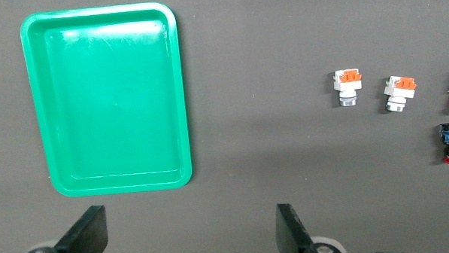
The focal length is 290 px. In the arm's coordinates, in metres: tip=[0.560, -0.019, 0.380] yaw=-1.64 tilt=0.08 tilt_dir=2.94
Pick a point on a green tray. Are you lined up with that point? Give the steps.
Green tray: pixel (104, 65)
Where the gripper would land: (207, 112)
Gap right in the image ≈ -0.184 m
Gap up in the image ≈ 0.091 m
Image right, in the arm's axes = (cos(yaw), sin(yaw)) = (cos(-1.64), sin(-1.64)) = (-0.069, -0.998)
Image up, in the arm's axes = (-sin(yaw), cos(yaw)) = (0.998, -0.069)
Move = gap right × image right + gap up × image up = -0.184 × (-0.069, -0.998) + 0.091 × (0.998, -0.069) = (0.104, 0.177) m
Target = tip + move = (0.560, -0.019) + (0.104, 0.177) = (0.664, 0.158) m
Distance to move = √(0.104² + 0.177²) = 0.205 m
Lined up (within 0.02 m)? 0.205 ≥ 0.02, so no
